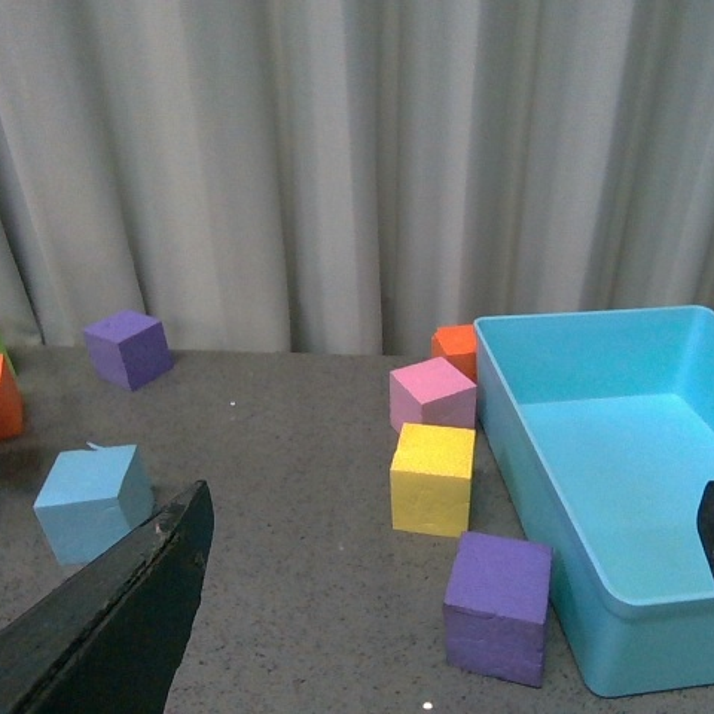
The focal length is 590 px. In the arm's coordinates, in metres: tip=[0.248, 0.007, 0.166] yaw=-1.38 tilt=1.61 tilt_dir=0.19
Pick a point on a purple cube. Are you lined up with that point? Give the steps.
Purple cube: at (499, 588)
Where the gripper would land if lowered vertically: below the picture
Offset right in the picture ~ 0.046 m
Offset up in the picture ~ 0.162 m
Picture right, in the arm's axes = (cos(yaw), sin(yaw)) = (cos(-1.38), sin(-1.38)) = (0.190, -0.982)
Picture up, in the arm's axes = (-sin(yaw), cos(yaw)) = (0.982, 0.190)
Move = offset right * picture right + offset up * picture up = 0.046 * (0.190, -0.982) + 0.162 * (0.982, 0.190) = (0.168, -0.014) m
Target = tip + move = (0.248, 0.007) + (0.168, -0.014) = (0.416, -0.007) m
Length of the move = sqrt(0.168**2 + (-0.014)**2) = 0.169 m
Lined up (within 0.02 m)? 0.169 >= 0.02, so no
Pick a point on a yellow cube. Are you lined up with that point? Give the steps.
Yellow cube: at (432, 464)
Where the gripper would land if lowered vertically: below the picture
Offset right in the picture ~ 0.013 m
Offset up in the picture ~ 0.264 m
Picture right, in the arm's axes = (cos(yaw), sin(yaw)) = (cos(-1.38), sin(-1.38)) = (0.190, -0.982)
Picture up, in the arm's axes = (-sin(yaw), cos(yaw)) = (0.982, 0.190)
Move = offset right * picture right + offset up * picture up = 0.013 * (0.190, -0.982) + 0.264 * (0.982, 0.190) = (0.262, 0.037) m
Target = tip + move = (0.248, 0.007) + (0.262, 0.037) = (0.510, 0.044) m
Length of the move = sqrt(0.262**2 + 0.037**2) = 0.265 m
Lined up (within 0.02 m)? 0.265 >= 0.02, so no
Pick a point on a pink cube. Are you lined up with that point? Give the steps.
Pink cube: at (432, 393)
Where the gripper would land if lowered vertically: below the picture
Offset right in the picture ~ 0.018 m
Offset up in the picture ~ 0.362 m
Picture right, in the arm's axes = (cos(yaw), sin(yaw)) = (cos(-1.38), sin(-1.38)) = (0.190, -0.982)
Picture up, in the arm's axes = (-sin(yaw), cos(yaw)) = (0.982, 0.190)
Move = offset right * picture right + offset up * picture up = 0.018 * (0.190, -0.982) + 0.362 * (0.982, 0.190) = (0.359, 0.051) m
Target = tip + move = (0.248, 0.007) + (0.359, 0.051) = (0.607, 0.058) m
Length of the move = sqrt(0.359**2 + 0.051**2) = 0.363 m
Lined up (within 0.02 m)? 0.363 >= 0.02, so no
